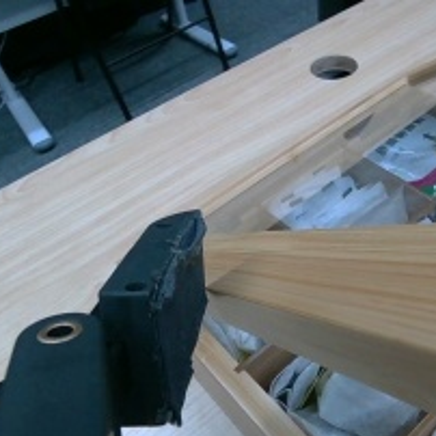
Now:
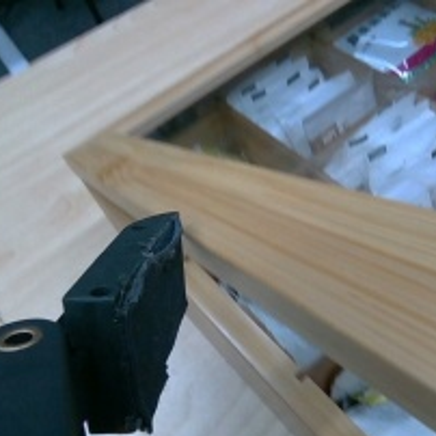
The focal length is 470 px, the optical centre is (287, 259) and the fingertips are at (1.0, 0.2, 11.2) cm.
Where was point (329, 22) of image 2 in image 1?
[359, 134]
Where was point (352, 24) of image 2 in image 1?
[381, 136]
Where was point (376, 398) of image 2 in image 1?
out of view
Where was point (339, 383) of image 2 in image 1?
out of view
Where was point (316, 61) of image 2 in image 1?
[348, 171]
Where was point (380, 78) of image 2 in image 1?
[410, 191]
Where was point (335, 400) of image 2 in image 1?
out of view
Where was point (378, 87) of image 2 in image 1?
[408, 199]
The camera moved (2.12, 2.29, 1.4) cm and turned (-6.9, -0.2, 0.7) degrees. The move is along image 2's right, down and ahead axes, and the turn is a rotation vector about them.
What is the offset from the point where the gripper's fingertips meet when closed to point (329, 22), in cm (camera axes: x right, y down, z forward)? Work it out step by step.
Same point in image 1: (359, 134)
Lens distortion: small
With the camera's turn undone = (359, 134) rotated by (6.9, 0.2, -0.7) degrees = (362, 70)
Disparity in y = 70 - 22 = 48 px
Pixels from centre = 70 - 259 = -189 px
Depth = (focal length * move down - pixels from centre * move ahead) / disparity = (470 * 2.29 - (-189) * 1.4) / 48 = (1076.3 - (-264.6)) / 48 = 1340.9 / 48 = 27.9 cm
Right of the camera = (x - centre x) * depth / focal length = (329 - 287) * 27.9 / 470 = 2.5 cm
Down from the camera = (y - centre y) * depth / focal length = (22 - 259) * 27.9 / 470 = -14.1 cm
Offset = (right, down, depth) - fingertips = (2.5, -14.1, 27.9) - (1.0, 0.2, 11.2) = (1.5, -14.3, 16.7) cm
Between the fingers? no
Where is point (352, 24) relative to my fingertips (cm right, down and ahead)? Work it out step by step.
Same point in image 1: (381, 136)
Lens distortion: small
With the camera's turn undone = (381, 136) rotated by (6.9, 0.2, -0.7) degrees = (385, 72)
Disparity in y = 72 - 24 = 48 px
Pixels from centre = 72 - 259 = -187 px
Depth = (focal length * move down - pixels from centre * move ahead) / disparity = (470 * 2.29 - (-187) * 1.4) / 48 = (1076.3 - (-261.8)) / 48 = 1338.1 / 48 = 27.9 cm
Right of the camera = (x - centre x) * depth / focal length = (352 - 287) * 27.9 / 470 = 3.9 cm
Down from the camera = (y - centre y) * depth / focal length = (24 - 259) * 27.9 / 470 = -13.9 cm
Offset = (right, down, depth) - fingertips = (3.9, -13.9, 27.9) - (1.0, 0.2, 11.2) = (2.9, -14.1, 16.7) cm
Between the fingers? no
